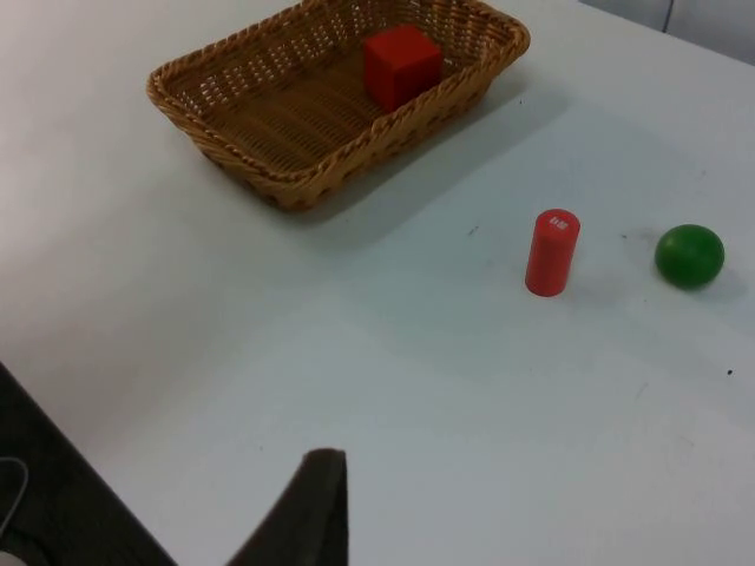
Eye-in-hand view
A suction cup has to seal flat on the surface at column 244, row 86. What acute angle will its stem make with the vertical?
75 deg

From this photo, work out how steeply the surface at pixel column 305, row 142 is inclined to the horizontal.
1 deg

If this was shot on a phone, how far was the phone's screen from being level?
42 deg

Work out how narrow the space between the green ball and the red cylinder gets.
60 millimetres

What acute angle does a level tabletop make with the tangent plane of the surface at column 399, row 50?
2 deg

